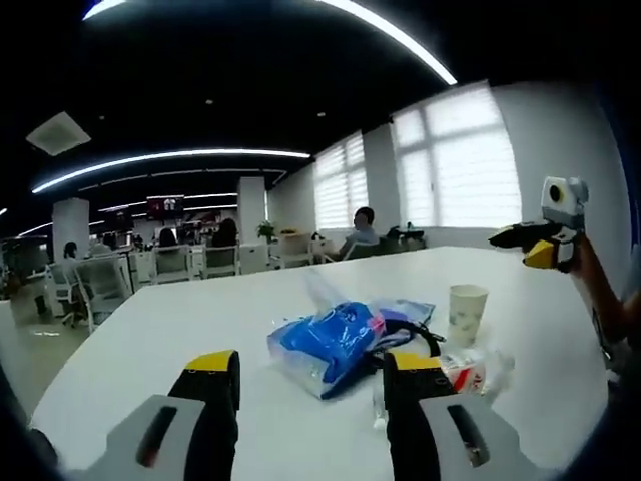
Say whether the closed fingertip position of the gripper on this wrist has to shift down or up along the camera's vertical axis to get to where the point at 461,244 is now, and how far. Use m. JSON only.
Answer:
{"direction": "up", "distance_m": 0.182}

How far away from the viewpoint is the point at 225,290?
2.238ft

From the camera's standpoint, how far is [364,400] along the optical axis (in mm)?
194

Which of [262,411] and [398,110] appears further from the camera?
[398,110]

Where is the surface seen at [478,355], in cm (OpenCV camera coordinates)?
(17.4, 10.7, 15.9)

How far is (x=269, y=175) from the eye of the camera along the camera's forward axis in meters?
5.330

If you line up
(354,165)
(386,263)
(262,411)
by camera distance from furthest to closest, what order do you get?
(354,165), (386,263), (262,411)

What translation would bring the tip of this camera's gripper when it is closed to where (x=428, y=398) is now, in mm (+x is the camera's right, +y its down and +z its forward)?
(45, 3, -66)

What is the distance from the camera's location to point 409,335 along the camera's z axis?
12.33 inches

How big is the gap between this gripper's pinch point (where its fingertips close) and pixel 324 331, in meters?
0.121

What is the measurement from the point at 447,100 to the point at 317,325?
3103mm

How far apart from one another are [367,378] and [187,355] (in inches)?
11.15

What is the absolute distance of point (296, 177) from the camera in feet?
17.920

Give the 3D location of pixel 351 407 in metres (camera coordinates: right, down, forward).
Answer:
(0.038, 0.165, 0.186)

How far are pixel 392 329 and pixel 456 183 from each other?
2506 mm

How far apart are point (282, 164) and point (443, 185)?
13.666ft

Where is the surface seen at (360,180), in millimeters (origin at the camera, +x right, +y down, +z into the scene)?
(786, -1330, 3591)

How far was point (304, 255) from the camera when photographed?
323.8 centimetres

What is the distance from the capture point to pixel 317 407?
0.190 metres

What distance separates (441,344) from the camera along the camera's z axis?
11.02 inches

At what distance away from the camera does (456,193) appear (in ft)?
6.784

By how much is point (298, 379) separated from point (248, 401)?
6.8cm

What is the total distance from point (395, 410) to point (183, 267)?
8.507 feet

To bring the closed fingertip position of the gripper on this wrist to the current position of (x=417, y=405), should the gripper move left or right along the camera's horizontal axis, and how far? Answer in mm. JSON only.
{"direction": "right", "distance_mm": 39}

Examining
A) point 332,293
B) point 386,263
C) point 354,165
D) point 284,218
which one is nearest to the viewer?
point 332,293

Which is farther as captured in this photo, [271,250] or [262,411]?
[271,250]

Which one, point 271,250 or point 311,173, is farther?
point 311,173
